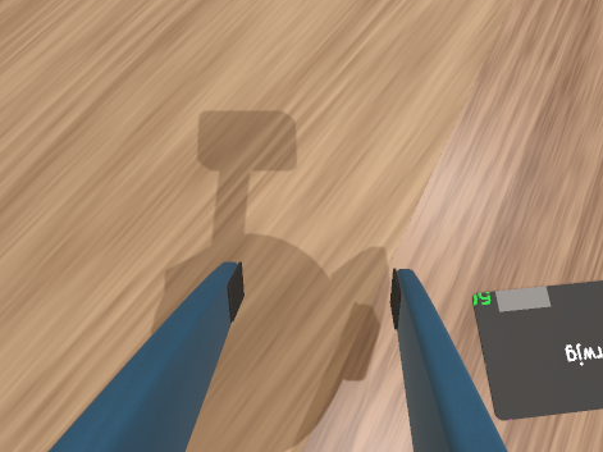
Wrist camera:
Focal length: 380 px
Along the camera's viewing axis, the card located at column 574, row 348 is 0.171 m out.
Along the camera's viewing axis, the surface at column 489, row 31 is 0.209 m out.
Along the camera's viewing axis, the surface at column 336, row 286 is 0.183 m out.
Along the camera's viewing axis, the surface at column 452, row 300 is 0.179 m out.
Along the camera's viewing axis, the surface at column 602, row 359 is 0.170 m out.
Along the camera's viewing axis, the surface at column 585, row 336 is 0.172 m out.
